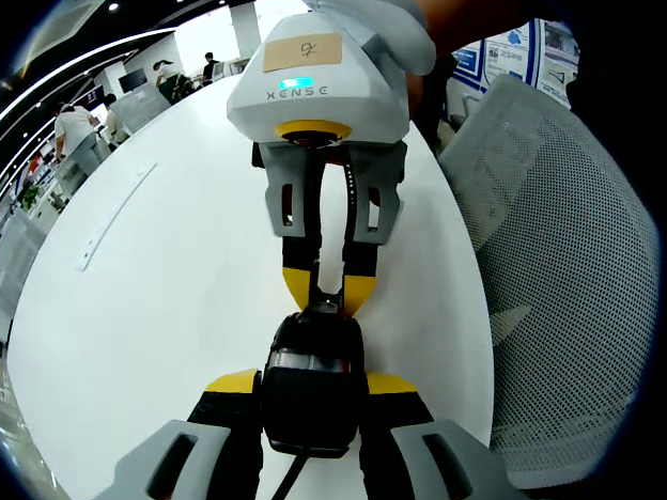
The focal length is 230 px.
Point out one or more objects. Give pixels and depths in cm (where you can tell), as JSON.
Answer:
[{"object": "grey mesh chair", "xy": [569, 281]}, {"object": "tape measure", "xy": [313, 390], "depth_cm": 7.5}]

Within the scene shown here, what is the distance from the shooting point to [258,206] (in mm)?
262

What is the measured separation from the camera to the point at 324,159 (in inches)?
5.76

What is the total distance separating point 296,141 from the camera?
0.082 m

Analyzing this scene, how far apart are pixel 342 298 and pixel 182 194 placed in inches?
12.00

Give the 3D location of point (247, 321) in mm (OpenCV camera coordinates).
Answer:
(-73, 60, 177)

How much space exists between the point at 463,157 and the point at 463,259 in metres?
0.175

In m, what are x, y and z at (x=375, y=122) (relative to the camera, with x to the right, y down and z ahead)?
(0.015, -0.045, 0.070)

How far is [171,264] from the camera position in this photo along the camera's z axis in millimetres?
215

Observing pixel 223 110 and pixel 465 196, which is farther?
pixel 223 110

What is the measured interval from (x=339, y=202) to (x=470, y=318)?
0.619 feet

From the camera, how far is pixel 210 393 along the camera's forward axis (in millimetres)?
67

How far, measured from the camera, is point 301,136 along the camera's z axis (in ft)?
0.250

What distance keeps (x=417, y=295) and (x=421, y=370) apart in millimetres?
66

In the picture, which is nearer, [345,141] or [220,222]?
[345,141]

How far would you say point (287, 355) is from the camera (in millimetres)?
84

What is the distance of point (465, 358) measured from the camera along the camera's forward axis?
15.1cm

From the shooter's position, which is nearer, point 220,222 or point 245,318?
point 245,318
